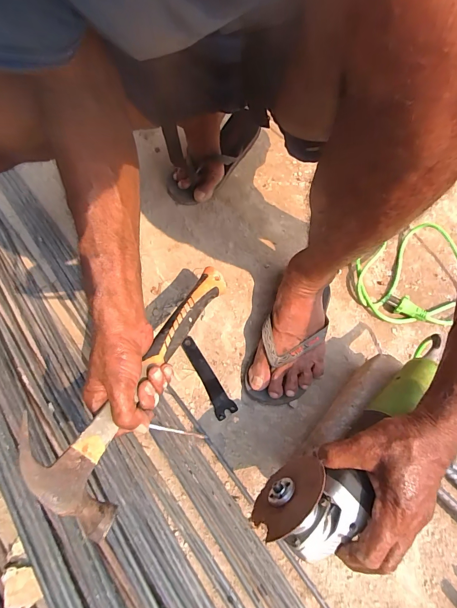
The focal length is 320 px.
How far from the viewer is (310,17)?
192 millimetres

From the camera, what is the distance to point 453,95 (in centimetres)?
14.9

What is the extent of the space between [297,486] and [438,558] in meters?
0.289

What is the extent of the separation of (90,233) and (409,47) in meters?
0.300

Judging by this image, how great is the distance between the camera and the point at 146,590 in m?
0.381

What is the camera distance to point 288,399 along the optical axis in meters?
0.472

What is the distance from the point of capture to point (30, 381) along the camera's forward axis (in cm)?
49.3

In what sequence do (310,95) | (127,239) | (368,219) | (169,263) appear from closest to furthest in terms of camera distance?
(368,219)
(310,95)
(127,239)
(169,263)

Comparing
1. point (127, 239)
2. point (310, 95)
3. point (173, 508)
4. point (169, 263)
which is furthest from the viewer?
point (169, 263)

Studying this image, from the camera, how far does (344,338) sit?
1.781 feet

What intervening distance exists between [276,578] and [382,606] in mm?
139

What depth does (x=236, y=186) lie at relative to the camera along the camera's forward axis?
67.9cm

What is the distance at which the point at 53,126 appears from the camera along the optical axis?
1.101 ft

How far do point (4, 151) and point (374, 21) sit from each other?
41.9 cm

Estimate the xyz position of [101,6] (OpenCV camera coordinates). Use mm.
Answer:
(-81, -189, 205)

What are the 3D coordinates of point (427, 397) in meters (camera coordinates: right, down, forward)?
(0.190, 0.089, 0.309)

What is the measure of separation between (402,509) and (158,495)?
0.304m

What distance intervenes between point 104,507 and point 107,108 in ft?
1.289

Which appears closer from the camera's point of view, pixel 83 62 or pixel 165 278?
pixel 83 62

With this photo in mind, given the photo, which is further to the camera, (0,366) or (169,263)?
(169,263)

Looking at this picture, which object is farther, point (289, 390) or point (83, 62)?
point (289, 390)

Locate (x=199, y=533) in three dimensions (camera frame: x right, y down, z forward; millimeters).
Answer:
(-38, 300, 423)

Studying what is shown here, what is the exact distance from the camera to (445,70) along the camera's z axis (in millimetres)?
142
